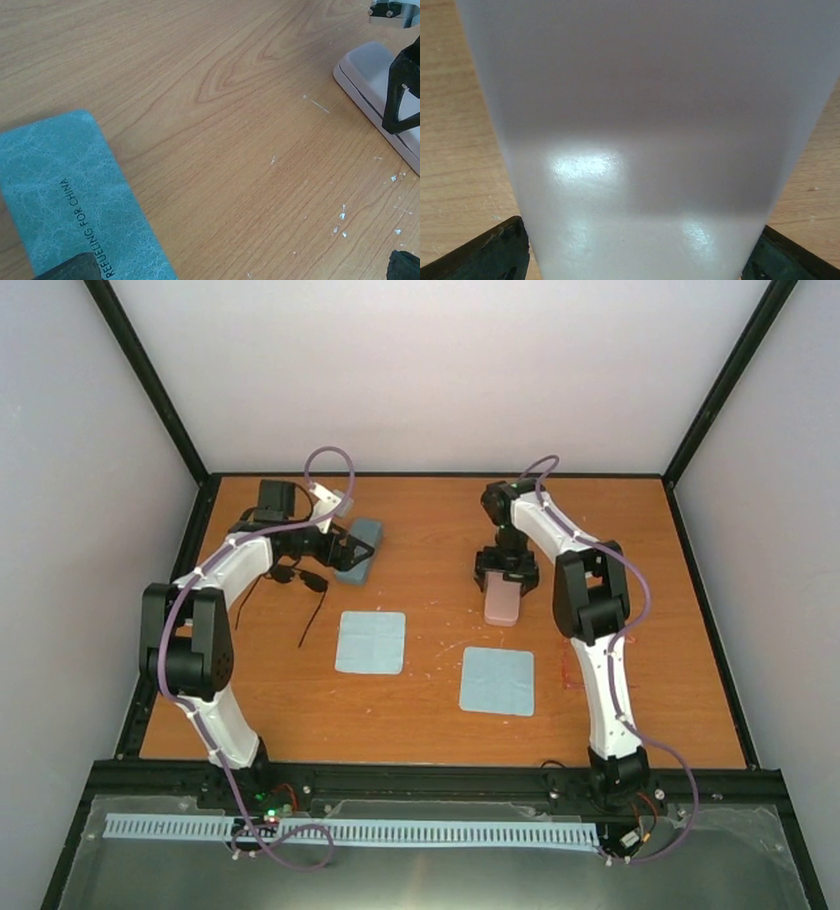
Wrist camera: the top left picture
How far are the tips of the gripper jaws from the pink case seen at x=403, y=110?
The pink case seen at x=403, y=110 is 28.7 centimetres away.
